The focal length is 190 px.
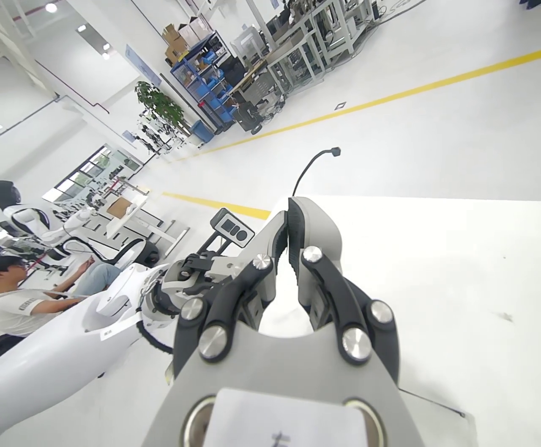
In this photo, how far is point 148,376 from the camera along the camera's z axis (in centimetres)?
141.1

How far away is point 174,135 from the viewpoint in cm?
546.8

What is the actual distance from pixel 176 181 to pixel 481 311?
16.395 ft

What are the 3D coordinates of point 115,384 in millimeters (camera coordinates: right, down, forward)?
(-1398, 1428, 1530)

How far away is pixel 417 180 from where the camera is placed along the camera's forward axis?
1180 millimetres

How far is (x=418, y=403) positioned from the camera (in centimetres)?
22.7

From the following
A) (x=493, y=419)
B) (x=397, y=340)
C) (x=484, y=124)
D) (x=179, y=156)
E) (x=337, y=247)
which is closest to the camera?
(x=397, y=340)

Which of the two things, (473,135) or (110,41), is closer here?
(473,135)

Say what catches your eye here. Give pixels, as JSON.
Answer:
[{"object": "zip tie", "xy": [336, 151]}]

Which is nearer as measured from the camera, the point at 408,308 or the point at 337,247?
the point at 337,247

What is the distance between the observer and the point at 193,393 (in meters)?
0.05

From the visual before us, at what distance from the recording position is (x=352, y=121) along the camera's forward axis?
197.5 cm

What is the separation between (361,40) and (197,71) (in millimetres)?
3328

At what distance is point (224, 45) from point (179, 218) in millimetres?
3998

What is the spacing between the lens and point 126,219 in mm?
2071

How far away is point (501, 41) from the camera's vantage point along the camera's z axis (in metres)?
1.47

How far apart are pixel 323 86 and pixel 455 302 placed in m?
3.50

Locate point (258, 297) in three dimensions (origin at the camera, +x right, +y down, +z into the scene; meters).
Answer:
(-0.012, 0.038, 0.081)
